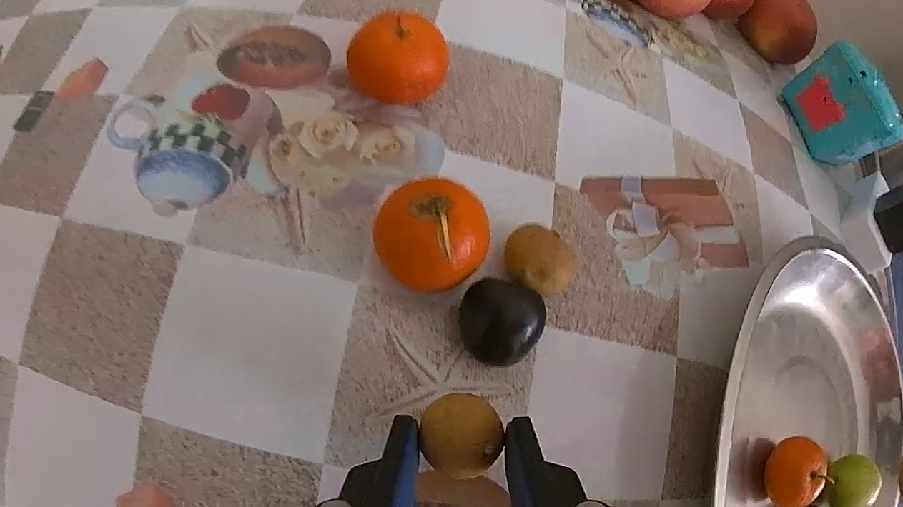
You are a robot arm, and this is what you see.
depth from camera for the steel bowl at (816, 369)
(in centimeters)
19.4cm from the camera.

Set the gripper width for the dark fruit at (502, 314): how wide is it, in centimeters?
I'd put it at 2.7cm.

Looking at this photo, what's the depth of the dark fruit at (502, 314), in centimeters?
About 13.2cm from the camera.

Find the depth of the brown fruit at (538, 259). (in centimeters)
I'd estimate 14.0cm.

